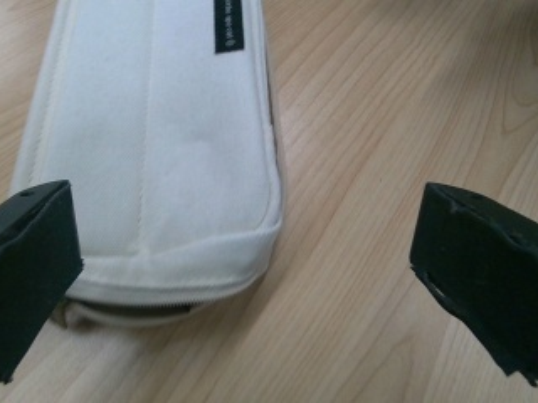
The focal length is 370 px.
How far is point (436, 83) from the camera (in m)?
0.225
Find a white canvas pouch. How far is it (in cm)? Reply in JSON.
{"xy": [152, 126], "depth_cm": 14.8}
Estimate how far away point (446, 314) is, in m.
0.163
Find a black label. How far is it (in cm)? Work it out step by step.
Location: (232, 27)
Edges: (215, 26), (243, 26)
Size in the image = 243 − 215 = 28 px
Real size ≈ 1.3 cm
Distance from the camera = focal length × real size / size in the image = 370 × 1.3 / 28 = 17.2 cm
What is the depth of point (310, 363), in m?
0.151
